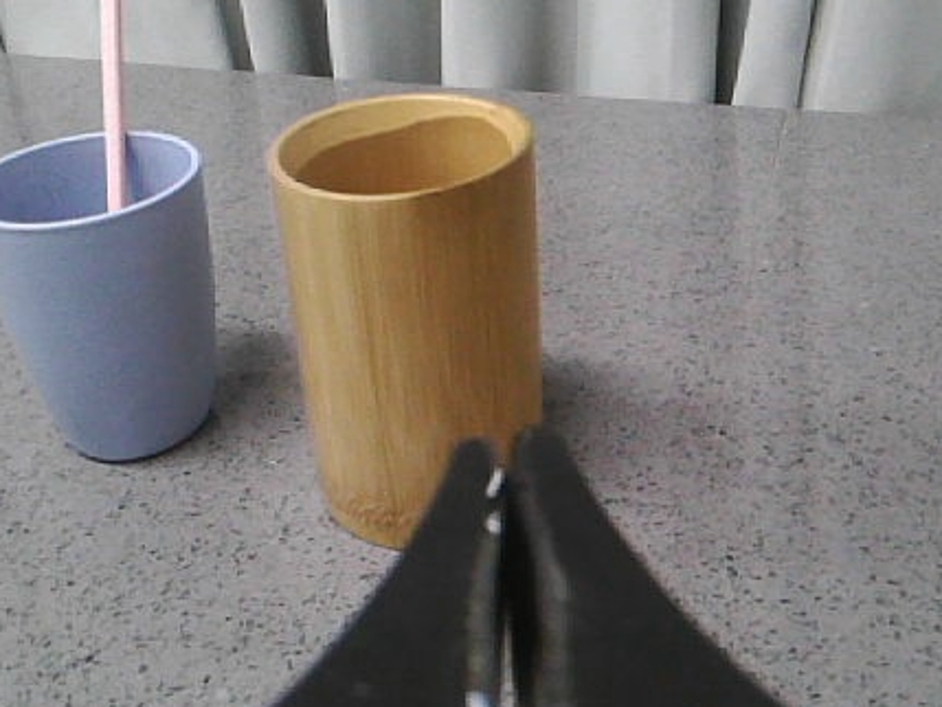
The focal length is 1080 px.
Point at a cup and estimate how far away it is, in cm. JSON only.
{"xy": [104, 295], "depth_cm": 35.3}
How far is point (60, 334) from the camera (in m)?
0.36
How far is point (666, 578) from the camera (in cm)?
33.6
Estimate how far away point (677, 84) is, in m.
0.69
